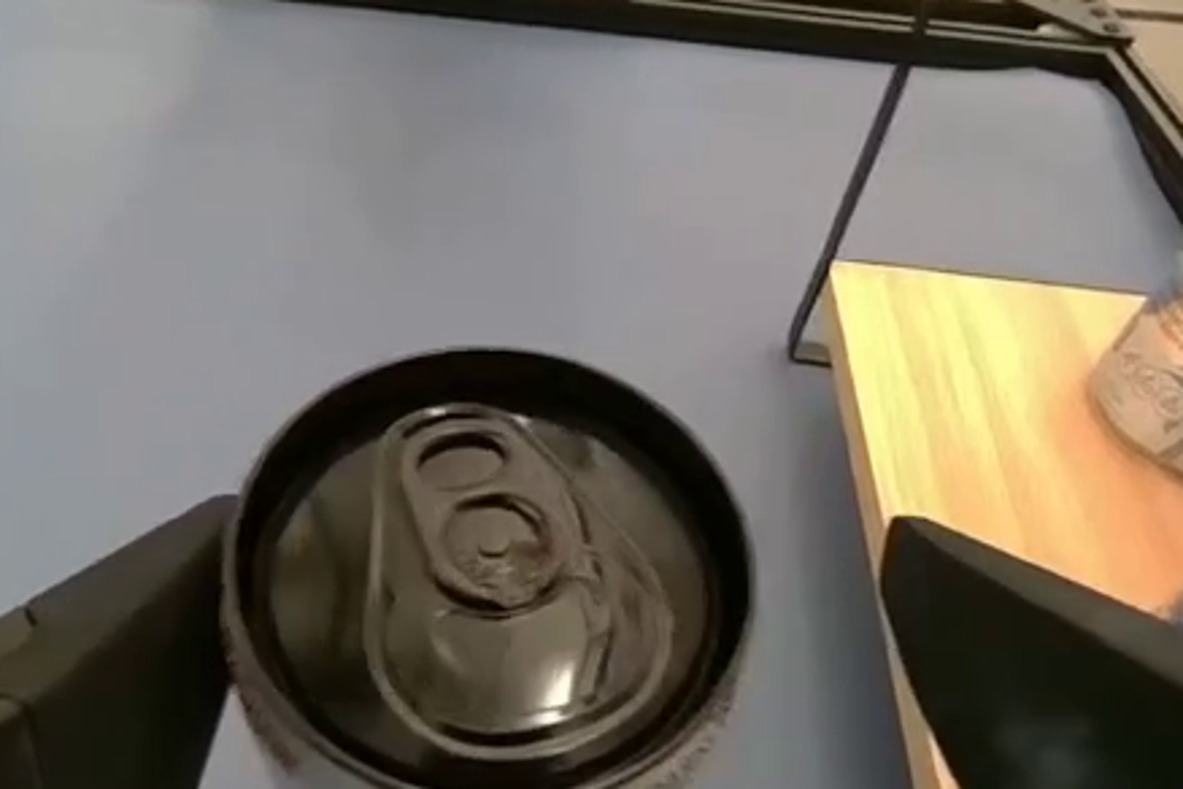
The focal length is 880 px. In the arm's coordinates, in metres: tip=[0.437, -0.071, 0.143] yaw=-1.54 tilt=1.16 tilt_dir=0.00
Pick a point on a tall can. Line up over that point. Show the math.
Tall can: at (492, 563)
Going straight down, the gripper lands at: (583, 553)
Gap right in the picture ≈ -0.011 m
Gap up in the picture ≈ -0.012 m
Picture right, in the arm's axes = (cos(yaw), sin(yaw)) = (cos(-1.54), sin(-1.54)) = (0.031, -1.000)
Picture up, in the arm's axes = (-sin(yaw), cos(yaw)) = (1.000, 0.031)
Move = gap right × picture right + gap up × picture up = -0.011 × (0.031, -1.000) + (-0.012) × (1.000, 0.031) = (-0.012, 0.011) m
Goal = tip + move = (0.437, -0.071) + (-0.012, 0.011) = (0.425, -0.060) m
Distance to move = √((-0.012)² + 0.011²) = 0.016 m
Lined up already (within 0.02 m)? 0.016 < 0.02, so yes
